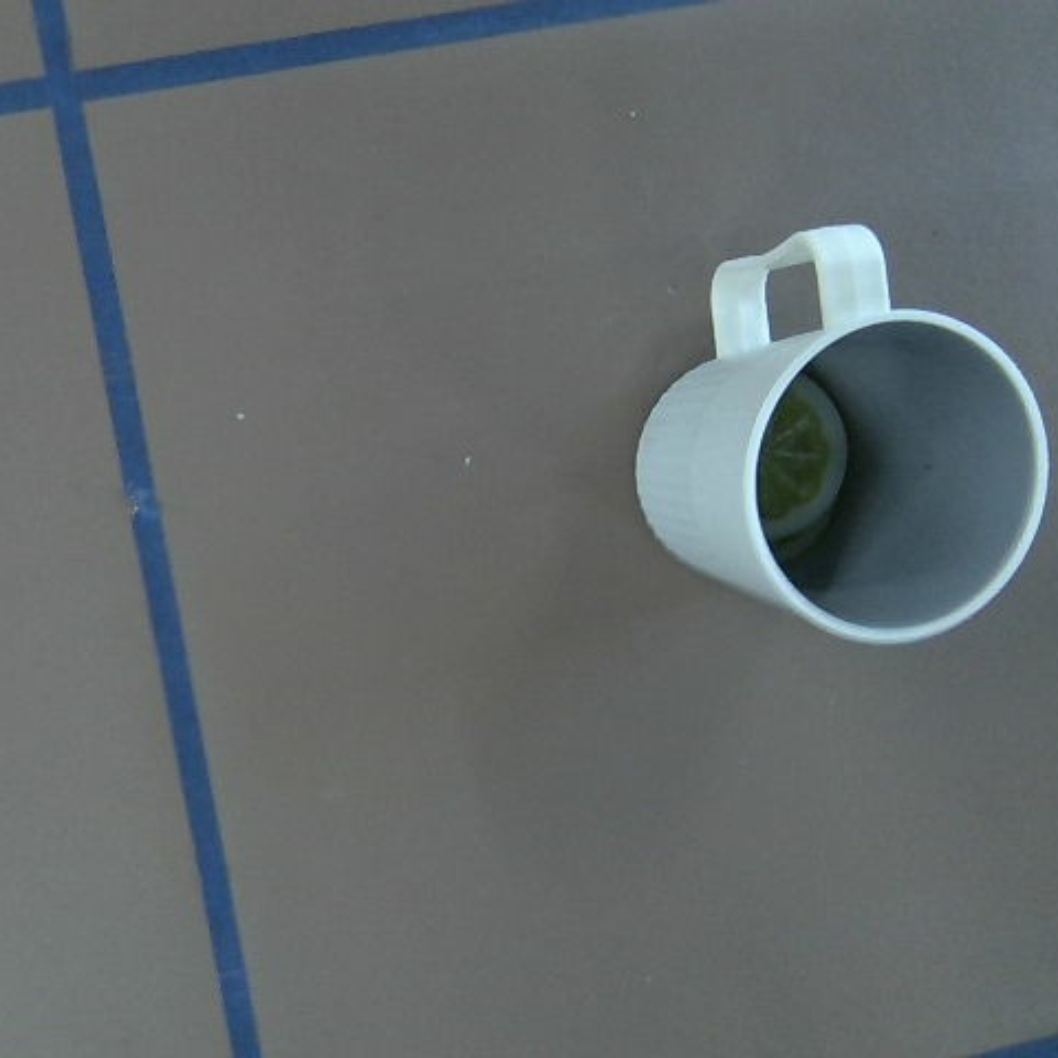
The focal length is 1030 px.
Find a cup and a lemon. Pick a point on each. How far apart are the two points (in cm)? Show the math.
Cup: pixel (926, 530), depth ~ 30.1 cm
Lemon: pixel (805, 439), depth ~ 34.2 cm
Difference in the image plane ~ 3.6 cm
Depth difference = 34.2 - 30.1 = 4.1 cm
Straight-line distance = sqrt(difference in the image plane**2 + depth difference**2) = sqrt(3.6**2 + 4.1**2) = 5.5 cm
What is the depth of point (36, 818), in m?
0.35
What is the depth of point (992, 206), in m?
0.36
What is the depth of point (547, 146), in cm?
34.5
